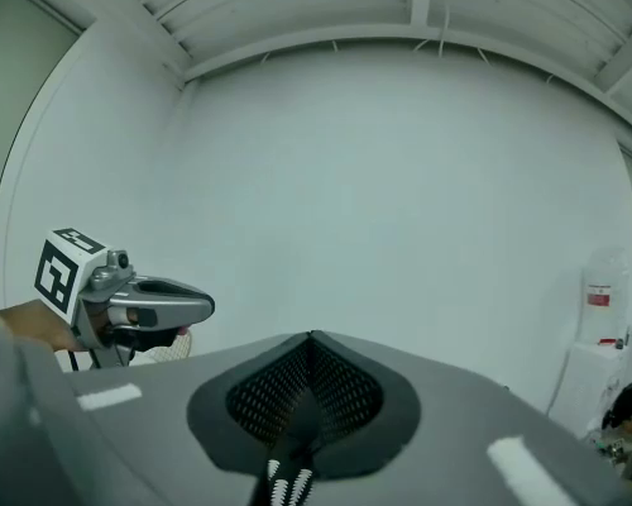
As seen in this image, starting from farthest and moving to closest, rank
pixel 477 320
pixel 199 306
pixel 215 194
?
pixel 215 194, pixel 477 320, pixel 199 306

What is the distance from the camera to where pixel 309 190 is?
41.01 inches

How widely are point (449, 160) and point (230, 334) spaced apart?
163.1 centimetres

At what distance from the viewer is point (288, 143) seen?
1.097m

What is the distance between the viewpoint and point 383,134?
38.75 inches

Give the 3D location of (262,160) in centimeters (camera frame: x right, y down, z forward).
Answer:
(-34.6, -59.4, 112.0)

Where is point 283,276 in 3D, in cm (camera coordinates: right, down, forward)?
(-17.4, 12.7, 102.4)

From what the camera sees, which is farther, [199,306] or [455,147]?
[455,147]

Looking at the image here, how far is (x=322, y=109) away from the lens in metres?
1.078

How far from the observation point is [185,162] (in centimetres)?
126.5

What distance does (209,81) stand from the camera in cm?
133.1

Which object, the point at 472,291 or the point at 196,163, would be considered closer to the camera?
the point at 472,291

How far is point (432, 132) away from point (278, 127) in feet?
3.246

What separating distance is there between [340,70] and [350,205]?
1.117m

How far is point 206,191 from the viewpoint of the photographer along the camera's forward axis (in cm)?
118.5

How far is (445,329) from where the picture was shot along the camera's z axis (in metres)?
0.838

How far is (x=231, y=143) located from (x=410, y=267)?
4.616 ft

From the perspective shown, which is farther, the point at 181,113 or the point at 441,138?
the point at 181,113

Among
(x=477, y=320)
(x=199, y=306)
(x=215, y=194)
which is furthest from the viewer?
(x=215, y=194)

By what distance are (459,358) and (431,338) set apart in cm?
20.7

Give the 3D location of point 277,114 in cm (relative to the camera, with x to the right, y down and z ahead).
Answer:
(-27.1, -96.8, 113.6)

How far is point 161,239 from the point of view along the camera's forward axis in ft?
4.043

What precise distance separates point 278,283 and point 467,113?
160.3cm
